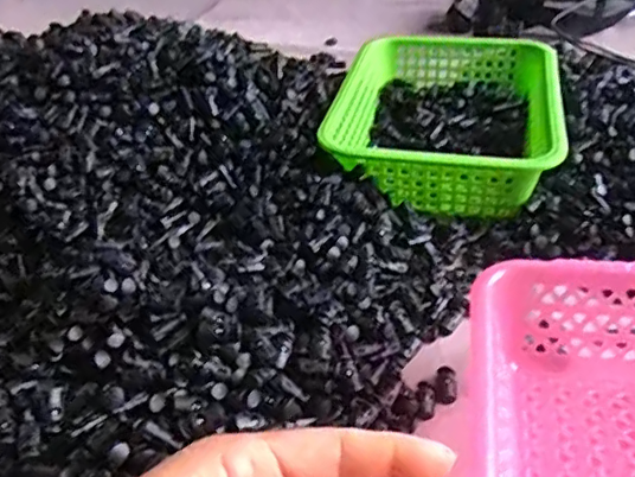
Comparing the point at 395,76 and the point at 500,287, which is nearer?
the point at 500,287

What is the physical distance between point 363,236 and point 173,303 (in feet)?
0.56

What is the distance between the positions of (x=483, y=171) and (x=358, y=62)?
251mm

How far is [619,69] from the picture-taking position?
2.582ft

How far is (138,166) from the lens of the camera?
611mm

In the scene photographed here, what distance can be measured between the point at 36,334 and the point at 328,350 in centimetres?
21.5

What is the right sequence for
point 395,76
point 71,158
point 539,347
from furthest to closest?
1. point 395,76
2. point 71,158
3. point 539,347

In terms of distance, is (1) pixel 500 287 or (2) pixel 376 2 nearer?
(1) pixel 500 287

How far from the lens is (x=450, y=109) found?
30.07 inches

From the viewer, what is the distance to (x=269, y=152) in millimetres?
644

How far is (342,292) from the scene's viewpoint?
0.50 metres

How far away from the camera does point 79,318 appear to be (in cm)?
47.8

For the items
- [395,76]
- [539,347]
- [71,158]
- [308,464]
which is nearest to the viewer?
[308,464]

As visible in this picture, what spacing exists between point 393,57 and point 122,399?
56.1 cm

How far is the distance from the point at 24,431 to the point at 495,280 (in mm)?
314

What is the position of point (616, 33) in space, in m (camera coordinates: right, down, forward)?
(0.454, -0.310, 1.007)

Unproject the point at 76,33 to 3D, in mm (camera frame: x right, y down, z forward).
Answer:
(-260, -220, 715)

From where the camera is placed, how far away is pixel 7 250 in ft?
1.85

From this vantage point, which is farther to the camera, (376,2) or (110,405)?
(376,2)

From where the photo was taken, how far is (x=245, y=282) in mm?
495

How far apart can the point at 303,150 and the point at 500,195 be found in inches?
7.53

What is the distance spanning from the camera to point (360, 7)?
121.7 cm

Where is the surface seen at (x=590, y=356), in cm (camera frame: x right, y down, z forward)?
(19.2, 8.3, 46.5)
